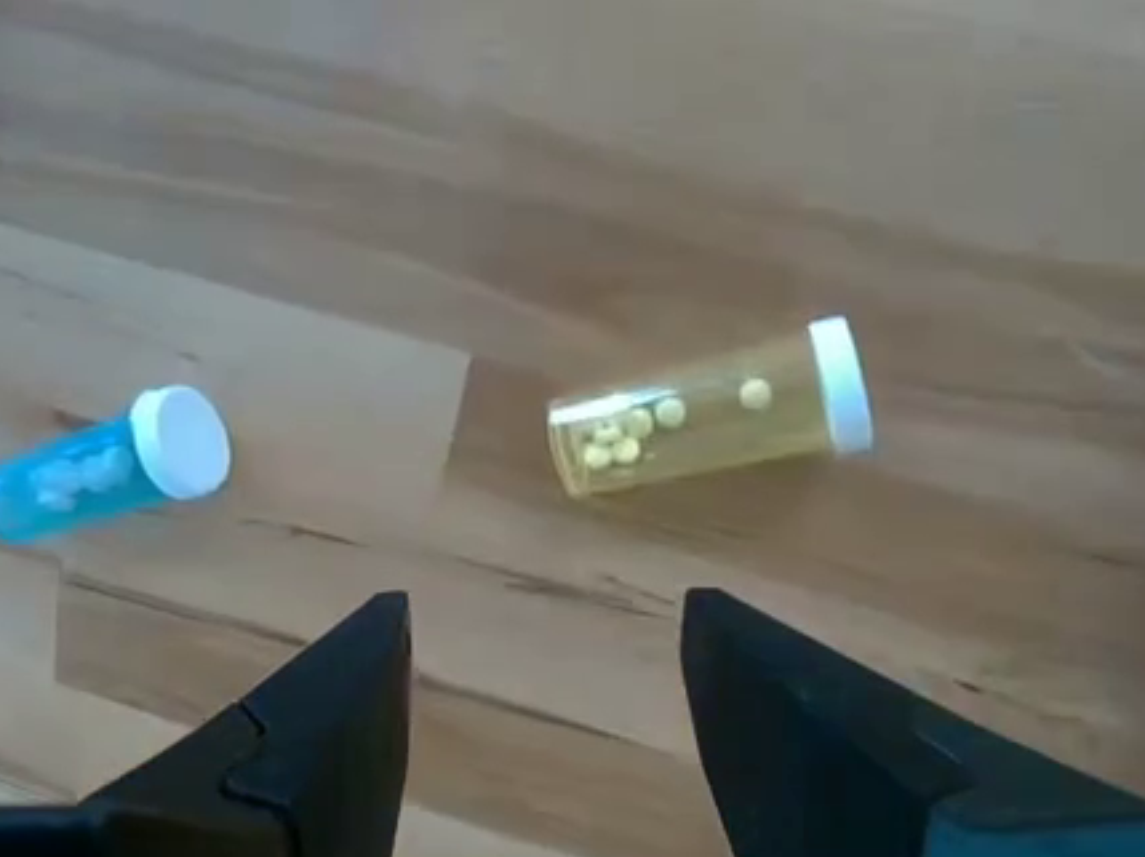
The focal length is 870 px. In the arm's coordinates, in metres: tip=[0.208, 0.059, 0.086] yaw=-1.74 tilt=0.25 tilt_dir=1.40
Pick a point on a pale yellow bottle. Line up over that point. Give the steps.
Pale yellow bottle: at (767, 404)
Spot straight below the gripper: (633, 415)
Offset right in the picture ≈ 0.029 m
Offset up in the picture ≈ 0.004 m
Picture right, in the arm's axes = (cos(yaw), sin(yaw)) = (cos(-1.74), sin(-1.74)) = (-0.168, -0.986)
Picture up, in the arm's axes = (-sin(yaw), cos(yaw)) = (0.986, -0.168)
Move = offset right × picture right + offset up × picture up = 0.029 × (-0.168, -0.986) + 0.004 × (0.986, -0.168) = (-0.001, -0.029) m
New position = tip + move = (0.208, 0.059) + (-0.001, -0.029) = (0.207, 0.030) m
Length of the move = √((-0.001)² + (-0.029)²) = 0.029 m
Already lined up (within 0.02 m)? 0.029 ≥ 0.02, so no
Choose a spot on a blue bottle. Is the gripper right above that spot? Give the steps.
Blue bottle: at (150, 457)
Spot straight below the gripper: (633, 415)
Offset right in the picture ≈ -0.107 m
Offset up in the picture ≈ -0.010 m
Picture right, in the arm's axes = (cos(yaw), sin(yaw)) = (cos(-1.74), sin(-1.74)) = (-0.168, -0.986)
Picture up, in the arm's axes = (-sin(yaw), cos(yaw)) = (0.986, -0.168)
Move = offset right × picture right + offset up × picture up = -0.107 × (-0.168, -0.986) + (-0.010) × (0.986, -0.168) = (0.008, 0.107) m
New position = tip + move = (0.208, 0.059) + (0.008, 0.107) = (0.216, 0.166) m
Length of the move = √(0.008² + 0.107²) = 0.107 m
Lined up (within 0.02 m)? 0.107 ≥ 0.02, so no
